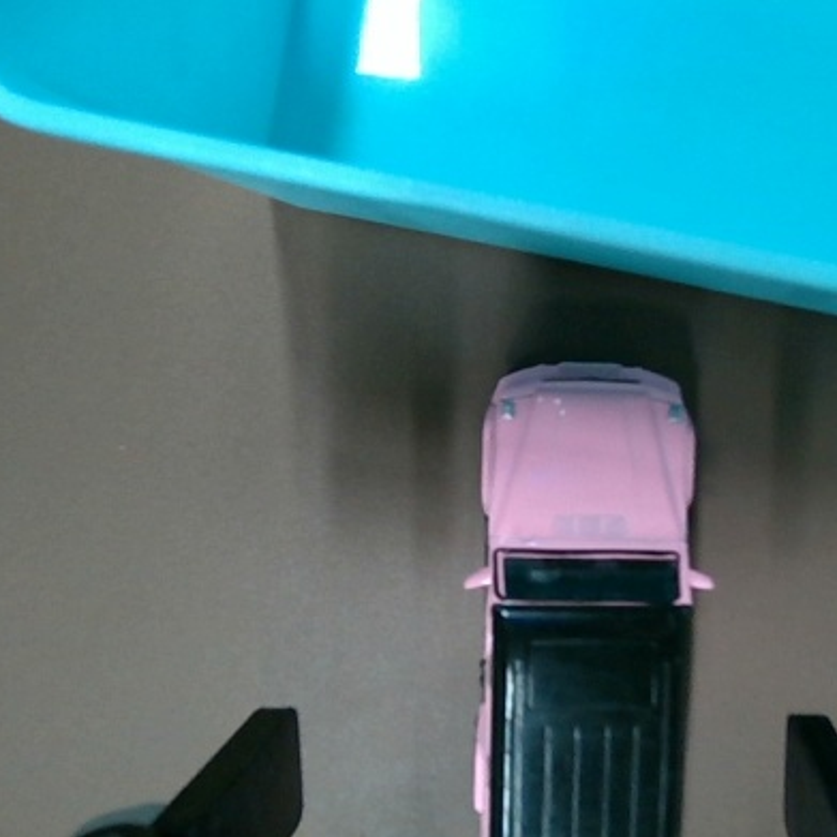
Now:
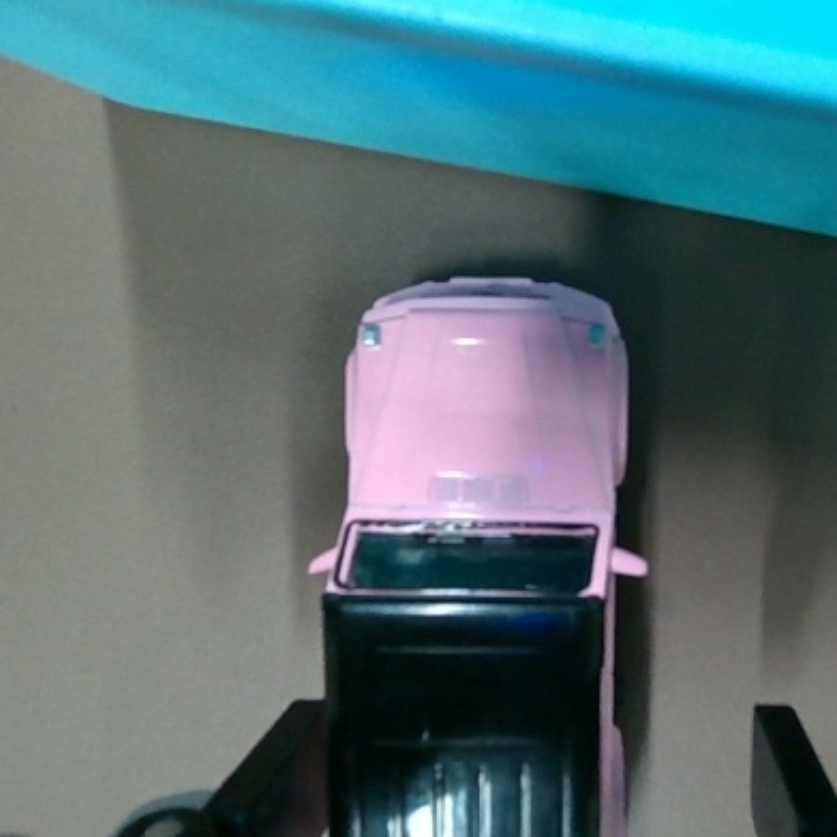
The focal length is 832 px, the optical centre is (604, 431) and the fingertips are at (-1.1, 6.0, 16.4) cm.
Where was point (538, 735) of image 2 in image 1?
[645, 703]
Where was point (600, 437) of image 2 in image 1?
[677, 489]
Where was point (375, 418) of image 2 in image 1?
[511, 472]
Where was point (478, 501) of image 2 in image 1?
[589, 535]
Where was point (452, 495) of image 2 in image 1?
[570, 530]
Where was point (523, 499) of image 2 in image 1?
[622, 533]
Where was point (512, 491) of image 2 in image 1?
[614, 527]
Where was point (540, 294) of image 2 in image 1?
[630, 378]
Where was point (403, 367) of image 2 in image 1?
[533, 435]
